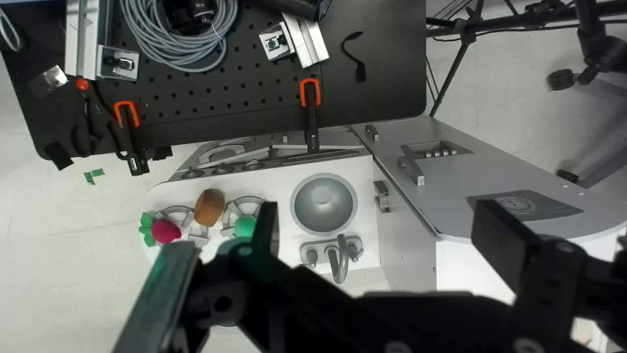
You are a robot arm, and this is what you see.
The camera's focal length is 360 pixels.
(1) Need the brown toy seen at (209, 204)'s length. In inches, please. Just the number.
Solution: 3.4
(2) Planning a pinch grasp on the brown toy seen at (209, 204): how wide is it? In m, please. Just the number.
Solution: 0.062
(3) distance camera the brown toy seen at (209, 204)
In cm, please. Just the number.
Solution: 79.2
